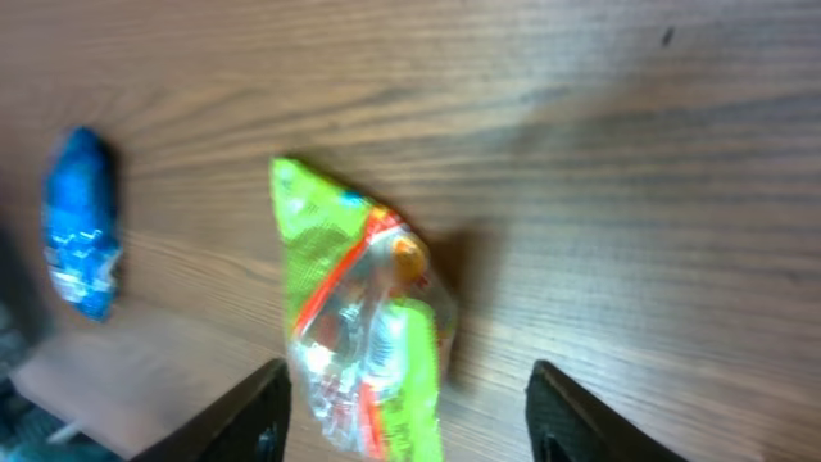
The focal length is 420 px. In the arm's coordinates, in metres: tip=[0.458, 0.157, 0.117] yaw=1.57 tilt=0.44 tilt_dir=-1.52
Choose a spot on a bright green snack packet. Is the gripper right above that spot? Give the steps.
Bright green snack packet: at (366, 385)
Where the gripper would land: (520, 200)
Error right in the image ~ -0.044 m
Error up in the image ~ -0.070 m
Image right, in the arm's axes = (cos(yaw), sin(yaw)) = (cos(1.57), sin(1.57)) = (0.001, 1.000)
Image up, in the arm's axes = (-sin(yaw), cos(yaw)) = (-1.000, 0.001)
Move = error right * image right + error up * image up = -0.044 * (0.001, 1.000) + (-0.070) * (-1.000, 0.001) = (0.070, -0.044) m
Goal = tip + move = (0.458, 0.157) + (0.070, -0.044) = (0.528, 0.113) m
Length of the move = sqrt(0.070**2 + (-0.044)**2) = 0.083 m
Lined up (within 0.02 m)? 0.083 >= 0.02, so no
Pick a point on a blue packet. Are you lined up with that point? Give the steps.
Blue packet: at (84, 249)
Where the gripper would land: (520, 200)
Error right in the image ~ -0.352 m
Error up in the image ~ -0.096 m
Image right, in the arm's axes = (cos(yaw), sin(yaw)) = (cos(1.57), sin(1.57)) = (0.001, 1.000)
Image up, in the arm's axes = (-sin(yaw), cos(yaw)) = (-1.000, 0.001)
Move = error right * image right + error up * image up = -0.352 * (0.001, 1.000) + (-0.096) * (-1.000, 0.001) = (0.096, -0.352) m
Goal = tip + move = (0.458, 0.157) + (0.096, -0.352) = (0.554, -0.195) m
Length of the move = sqrt(0.096**2 + (-0.352)**2) = 0.365 m
Lined up (within 0.02 m)? 0.365 >= 0.02, so no
